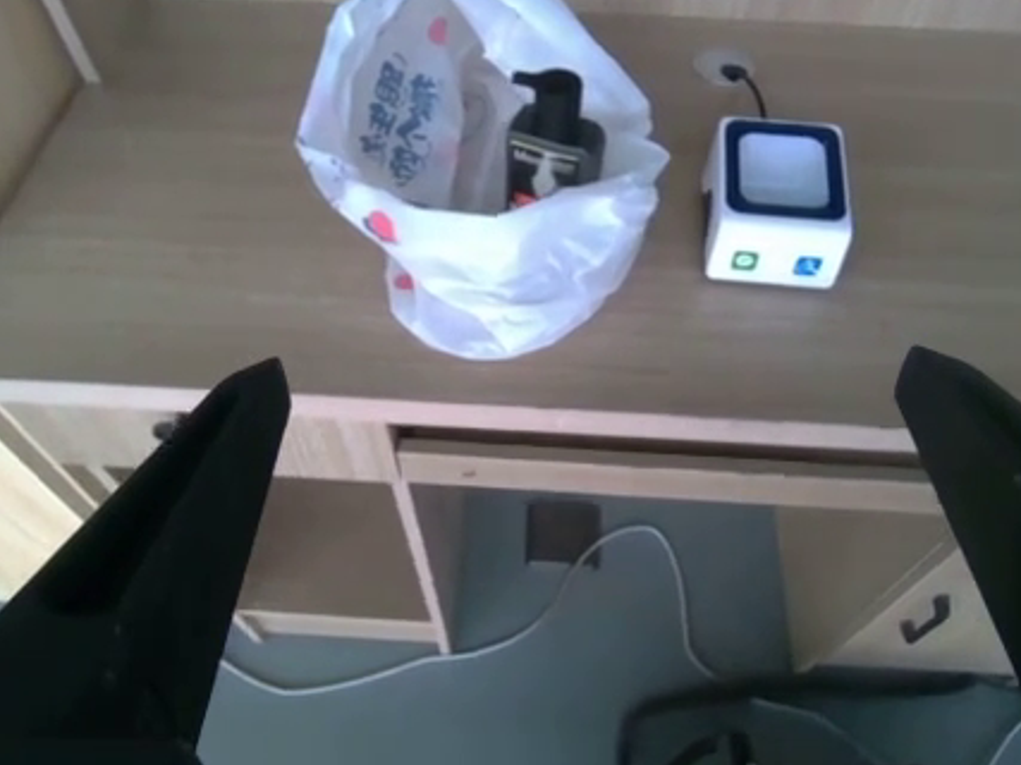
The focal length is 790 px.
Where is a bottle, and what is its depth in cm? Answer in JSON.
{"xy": [555, 139], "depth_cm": 52.2}
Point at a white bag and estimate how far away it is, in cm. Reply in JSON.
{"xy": [503, 276], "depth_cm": 49.6}
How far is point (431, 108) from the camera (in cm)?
63.7
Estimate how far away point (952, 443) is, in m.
0.11
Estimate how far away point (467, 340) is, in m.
0.51
